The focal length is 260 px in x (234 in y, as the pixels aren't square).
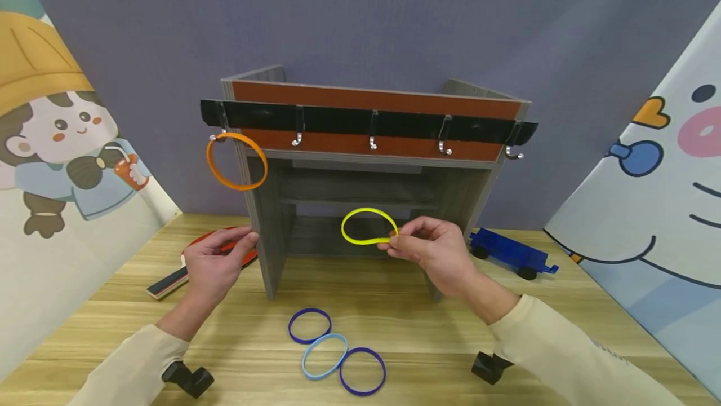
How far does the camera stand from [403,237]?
32.3cm

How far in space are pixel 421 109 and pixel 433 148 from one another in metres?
0.056

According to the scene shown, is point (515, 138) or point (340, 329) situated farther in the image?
point (340, 329)

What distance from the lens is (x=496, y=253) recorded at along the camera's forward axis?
2.011 feet

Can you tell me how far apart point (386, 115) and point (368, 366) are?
1.283 feet

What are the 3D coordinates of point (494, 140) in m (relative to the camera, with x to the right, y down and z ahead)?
(0.159, -0.082, 0.306)

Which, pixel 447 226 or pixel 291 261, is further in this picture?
pixel 291 261

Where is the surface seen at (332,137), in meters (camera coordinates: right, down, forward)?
(-0.028, -0.081, 0.294)

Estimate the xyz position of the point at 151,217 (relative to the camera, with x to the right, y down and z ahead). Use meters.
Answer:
(-0.485, 0.037, 0.620)

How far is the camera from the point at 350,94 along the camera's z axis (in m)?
0.267

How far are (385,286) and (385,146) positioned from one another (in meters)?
0.339

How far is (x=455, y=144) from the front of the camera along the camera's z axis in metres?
0.305

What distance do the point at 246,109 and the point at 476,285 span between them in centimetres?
32.5

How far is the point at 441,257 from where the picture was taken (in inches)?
11.63

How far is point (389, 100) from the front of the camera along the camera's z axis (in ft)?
0.886

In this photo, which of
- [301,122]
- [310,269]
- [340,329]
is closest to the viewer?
[301,122]

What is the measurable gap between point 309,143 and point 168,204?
56.2cm

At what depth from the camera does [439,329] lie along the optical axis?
0.457m

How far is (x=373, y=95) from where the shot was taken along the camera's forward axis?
0.268 meters

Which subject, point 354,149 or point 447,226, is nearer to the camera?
point 354,149

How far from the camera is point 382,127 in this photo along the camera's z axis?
0.292 m

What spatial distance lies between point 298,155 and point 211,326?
357mm

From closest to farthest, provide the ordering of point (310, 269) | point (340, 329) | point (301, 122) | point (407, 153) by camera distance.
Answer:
point (301, 122), point (407, 153), point (340, 329), point (310, 269)
